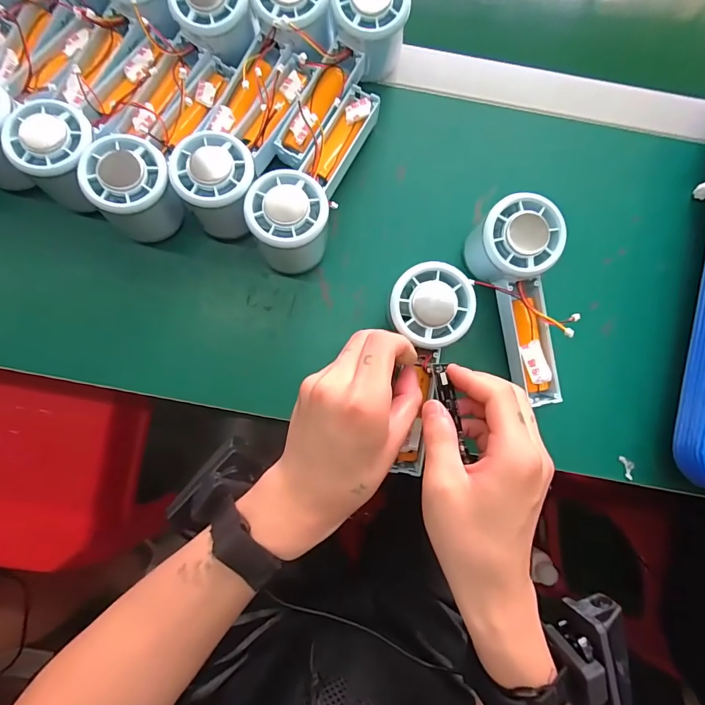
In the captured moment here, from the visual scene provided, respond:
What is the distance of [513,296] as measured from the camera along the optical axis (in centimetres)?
30.2

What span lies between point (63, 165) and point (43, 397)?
13.39 inches

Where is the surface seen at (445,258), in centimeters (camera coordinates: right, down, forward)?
(7.7, -7.7, 33.7)

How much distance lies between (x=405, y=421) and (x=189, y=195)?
211mm

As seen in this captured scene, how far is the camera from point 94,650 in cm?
26.0

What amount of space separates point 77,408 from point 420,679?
47.4 centimetres

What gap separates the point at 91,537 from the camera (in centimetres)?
51.4

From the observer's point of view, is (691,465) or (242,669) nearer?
(691,465)

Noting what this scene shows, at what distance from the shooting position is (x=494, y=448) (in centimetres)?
23.6

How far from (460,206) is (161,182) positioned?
0.230 m

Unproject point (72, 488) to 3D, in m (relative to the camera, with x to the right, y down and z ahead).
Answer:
(-0.353, 0.172, 0.518)

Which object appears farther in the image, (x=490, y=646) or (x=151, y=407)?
(x=151, y=407)

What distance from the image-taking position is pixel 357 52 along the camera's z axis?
1.029ft

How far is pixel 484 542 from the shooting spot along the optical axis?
0.754ft

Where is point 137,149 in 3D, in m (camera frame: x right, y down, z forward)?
(-0.149, -0.141, 0.285)

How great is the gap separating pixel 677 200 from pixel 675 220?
0.018 metres

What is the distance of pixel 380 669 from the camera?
0.324m

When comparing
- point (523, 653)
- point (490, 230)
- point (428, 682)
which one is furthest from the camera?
point (428, 682)

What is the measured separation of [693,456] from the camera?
0.958ft

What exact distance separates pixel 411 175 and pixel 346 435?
0.237m

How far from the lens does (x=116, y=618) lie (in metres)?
0.268

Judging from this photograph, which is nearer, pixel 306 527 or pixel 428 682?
pixel 306 527

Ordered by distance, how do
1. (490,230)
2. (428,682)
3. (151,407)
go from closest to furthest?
(490,230) < (428,682) < (151,407)
